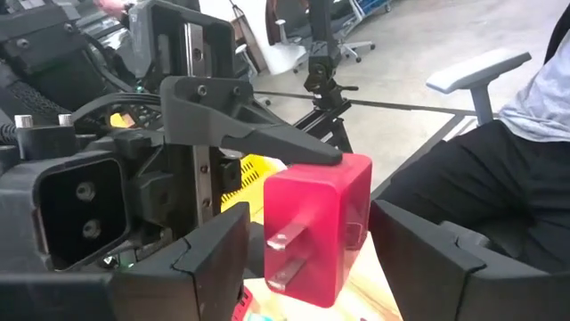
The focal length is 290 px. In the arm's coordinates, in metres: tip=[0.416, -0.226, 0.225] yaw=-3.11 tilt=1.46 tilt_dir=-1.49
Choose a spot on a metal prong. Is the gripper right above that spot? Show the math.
Metal prong: at (280, 280)
Spot straight below the gripper: (313, 213)
Offset right in the image ≈ -0.015 m
Offset up in the image ≈ -0.025 m
Image right, in the arm's axes = (cos(yaw), sin(yaw)) = (cos(-3.11), sin(-3.11)) = (-1.000, -0.032)
Image up, in the arm's axes = (-sin(yaw), cos(yaw)) = (0.032, -1.000)
Move = offset right · image right + offset up · image up = -0.015 · (-1.000, -0.032) + (-0.025) · (0.032, -1.000) = (0.014, 0.025) m
Target = tip + move = (0.416, -0.226) + (0.014, 0.025) = (0.430, -0.201) m
Distance to move = √(0.014² + 0.025²) = 0.029 m
Lined up (within 0.02 m)? 0.029 ≥ 0.02, so no
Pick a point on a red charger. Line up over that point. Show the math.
Red charger: at (315, 195)
Spot straight below the gripper: (313, 213)
Offset right in the image ≈ 0.006 m
Offset up in the image ≈ -0.011 m (as if seen from straight overhead; perspective puts the point's pixel above the landing spot)
Image right, in the arm's axes = (cos(yaw), sin(yaw)) = (cos(-3.11), sin(-3.11)) = (-1.000, -0.032)
Image up, in the arm's axes = (-sin(yaw), cos(yaw)) = (0.032, -1.000)
Move = offset right · image right + offset up · image up = 0.006 · (-1.000, -0.032) + (-0.011) · (0.032, -1.000) = (-0.006, 0.011) m
Target = tip + move = (0.416, -0.226) + (-0.006, 0.011) = (0.410, -0.215) m
Distance to move = √((-0.006)² + 0.011²) = 0.013 m
Already lined up (within 0.02 m)? 0.013 < 0.02, so yes
